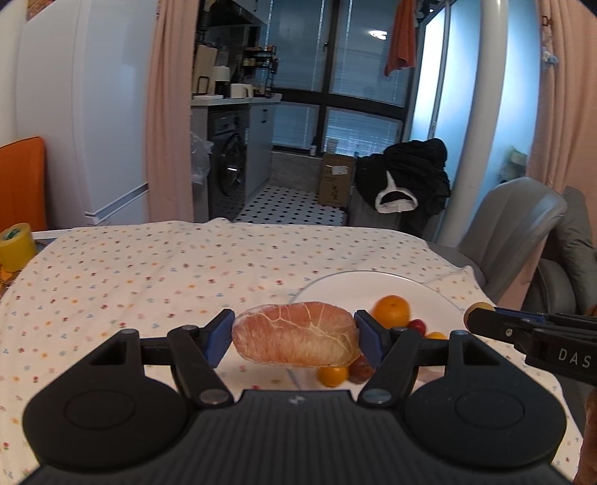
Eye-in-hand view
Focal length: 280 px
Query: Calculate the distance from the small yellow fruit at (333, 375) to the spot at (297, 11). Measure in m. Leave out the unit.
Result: 3.061
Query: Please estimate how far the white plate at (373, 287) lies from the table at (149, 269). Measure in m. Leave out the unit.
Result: 0.284
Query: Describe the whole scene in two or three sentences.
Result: A black gripper is holding a peeled piece of pinkish citrus fruit over a table with a spotted cloth. Behind it is a white plate with several small fruits, and there are grey chairs on the right. In the background, past pink curtains, is a small area with a washing machine, a counter and large windows.
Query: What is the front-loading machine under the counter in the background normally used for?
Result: Washing clothes
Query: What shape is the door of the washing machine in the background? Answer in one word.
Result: Round
